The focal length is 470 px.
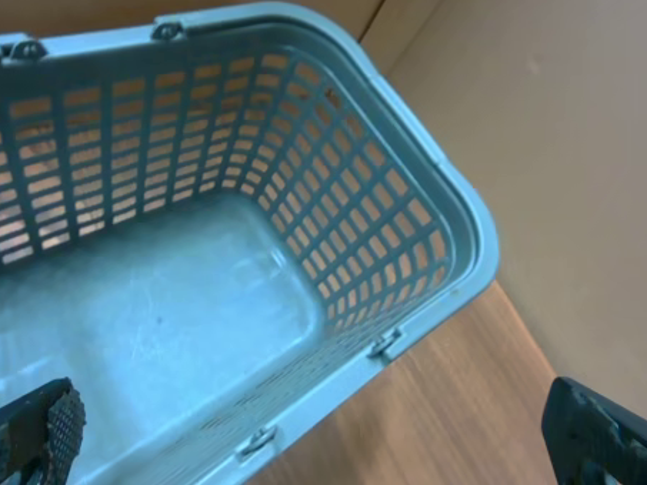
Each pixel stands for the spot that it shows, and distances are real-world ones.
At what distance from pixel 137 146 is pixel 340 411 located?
14.78 inches

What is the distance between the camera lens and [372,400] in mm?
583

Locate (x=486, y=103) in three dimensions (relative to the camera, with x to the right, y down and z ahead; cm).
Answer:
(25.3, -21.7, 72.3)

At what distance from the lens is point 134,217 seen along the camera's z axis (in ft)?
1.682

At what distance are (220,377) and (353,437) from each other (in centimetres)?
18.0

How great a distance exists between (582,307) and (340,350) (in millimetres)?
497

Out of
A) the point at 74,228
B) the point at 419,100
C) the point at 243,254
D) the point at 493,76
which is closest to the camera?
the point at 74,228

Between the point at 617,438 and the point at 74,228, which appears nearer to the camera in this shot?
the point at 617,438

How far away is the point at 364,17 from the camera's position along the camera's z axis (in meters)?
0.700

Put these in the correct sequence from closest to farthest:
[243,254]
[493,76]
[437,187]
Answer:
1. [437,187]
2. [243,254]
3. [493,76]

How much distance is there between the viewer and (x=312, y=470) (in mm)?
513

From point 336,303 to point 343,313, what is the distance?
0.74 inches

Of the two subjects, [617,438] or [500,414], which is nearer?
[617,438]

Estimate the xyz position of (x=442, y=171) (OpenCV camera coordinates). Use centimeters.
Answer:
(10.1, -6.0, 39.7)

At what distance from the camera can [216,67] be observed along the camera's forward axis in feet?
1.315

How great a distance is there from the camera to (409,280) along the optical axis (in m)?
0.438

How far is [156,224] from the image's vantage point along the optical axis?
532 mm

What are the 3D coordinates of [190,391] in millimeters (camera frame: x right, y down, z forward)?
(-136, 153, 471)

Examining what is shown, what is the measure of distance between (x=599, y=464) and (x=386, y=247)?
38.7 cm

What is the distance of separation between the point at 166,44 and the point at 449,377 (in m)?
0.541

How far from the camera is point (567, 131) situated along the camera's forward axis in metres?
0.636

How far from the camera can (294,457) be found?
511 millimetres

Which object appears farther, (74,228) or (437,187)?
(74,228)
